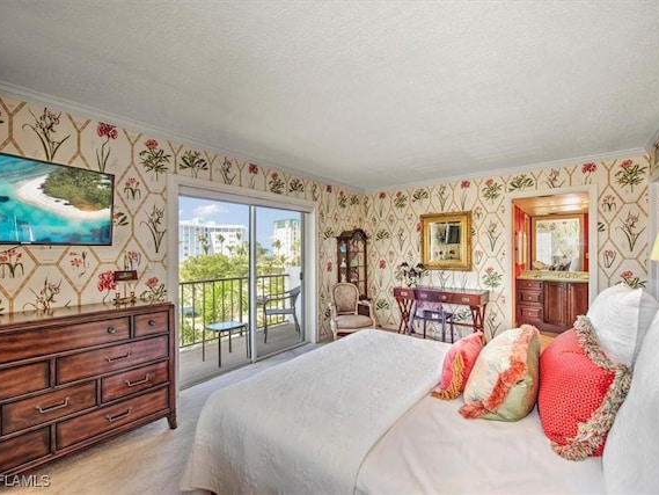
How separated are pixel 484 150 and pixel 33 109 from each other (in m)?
3.91

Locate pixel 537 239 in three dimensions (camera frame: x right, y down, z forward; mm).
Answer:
(4248, -166, 6229)

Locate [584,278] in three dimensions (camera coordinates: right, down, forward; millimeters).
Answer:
(4211, 515, 5026)

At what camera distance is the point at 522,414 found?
4.43ft

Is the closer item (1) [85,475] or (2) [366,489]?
(2) [366,489]

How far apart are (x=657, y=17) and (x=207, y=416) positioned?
2.91 meters

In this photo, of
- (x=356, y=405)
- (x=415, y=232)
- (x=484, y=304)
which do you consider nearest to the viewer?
(x=356, y=405)

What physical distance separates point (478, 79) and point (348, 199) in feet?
11.0

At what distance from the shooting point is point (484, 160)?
372 centimetres

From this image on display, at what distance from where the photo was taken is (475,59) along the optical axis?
1.74 metres

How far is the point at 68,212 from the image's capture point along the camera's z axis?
243 cm

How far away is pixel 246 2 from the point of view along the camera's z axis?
1387mm

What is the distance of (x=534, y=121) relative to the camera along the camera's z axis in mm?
2574

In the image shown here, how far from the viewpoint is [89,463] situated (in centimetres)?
211

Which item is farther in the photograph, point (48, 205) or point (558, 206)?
point (558, 206)

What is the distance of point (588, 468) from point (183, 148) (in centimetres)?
354

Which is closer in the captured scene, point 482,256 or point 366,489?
point 366,489

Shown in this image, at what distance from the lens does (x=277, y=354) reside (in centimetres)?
411

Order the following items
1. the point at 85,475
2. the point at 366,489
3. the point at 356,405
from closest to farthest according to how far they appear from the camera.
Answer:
the point at 366,489, the point at 356,405, the point at 85,475

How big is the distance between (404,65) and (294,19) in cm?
69

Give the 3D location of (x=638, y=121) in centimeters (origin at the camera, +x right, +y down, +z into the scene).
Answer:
(262, -107, 256)

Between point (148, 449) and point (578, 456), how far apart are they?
8.30 feet

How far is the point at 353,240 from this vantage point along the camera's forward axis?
5086mm
